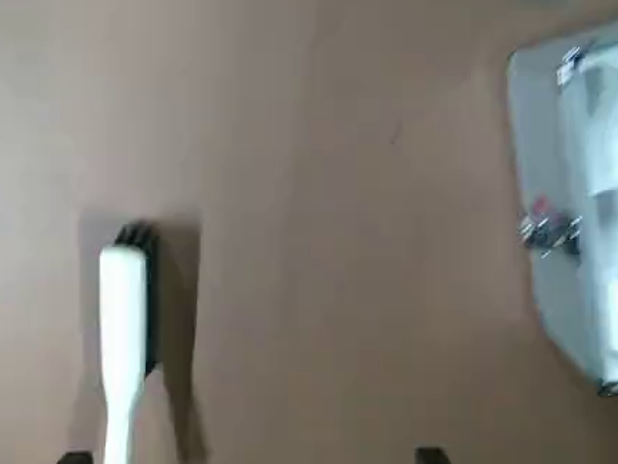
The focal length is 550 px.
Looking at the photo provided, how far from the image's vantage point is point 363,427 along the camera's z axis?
550 millimetres

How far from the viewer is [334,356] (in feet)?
1.73

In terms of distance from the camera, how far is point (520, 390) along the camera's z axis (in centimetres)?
53.7

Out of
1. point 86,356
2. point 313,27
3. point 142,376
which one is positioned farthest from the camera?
point 86,356

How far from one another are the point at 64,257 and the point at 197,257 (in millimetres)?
124

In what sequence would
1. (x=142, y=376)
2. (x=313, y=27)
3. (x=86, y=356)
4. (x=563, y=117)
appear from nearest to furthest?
(x=563, y=117) < (x=313, y=27) < (x=142, y=376) < (x=86, y=356)

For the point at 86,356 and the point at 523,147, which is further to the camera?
the point at 86,356

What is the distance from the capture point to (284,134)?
0.47 m

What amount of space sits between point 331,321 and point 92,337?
0.23 meters

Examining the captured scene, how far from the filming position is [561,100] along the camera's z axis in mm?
357

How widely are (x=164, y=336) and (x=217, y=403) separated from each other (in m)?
0.09

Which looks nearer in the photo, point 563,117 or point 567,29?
point 563,117

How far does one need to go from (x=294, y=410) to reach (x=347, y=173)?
0.24m

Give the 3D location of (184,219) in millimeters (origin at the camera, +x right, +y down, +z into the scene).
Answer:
(-111, -11, 493)

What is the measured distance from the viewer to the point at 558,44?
37.2 cm

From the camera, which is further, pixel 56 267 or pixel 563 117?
pixel 56 267

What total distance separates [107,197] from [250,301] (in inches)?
6.27

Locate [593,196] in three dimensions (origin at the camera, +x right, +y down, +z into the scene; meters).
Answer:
(0.185, -0.023, 0.367)

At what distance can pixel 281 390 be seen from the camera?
53.9 cm

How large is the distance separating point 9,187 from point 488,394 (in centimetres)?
49.0

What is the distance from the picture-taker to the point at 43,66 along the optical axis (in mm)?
458

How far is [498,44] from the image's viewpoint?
45.4 cm

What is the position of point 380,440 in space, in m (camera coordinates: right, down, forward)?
(0.072, 0.212, 0.554)
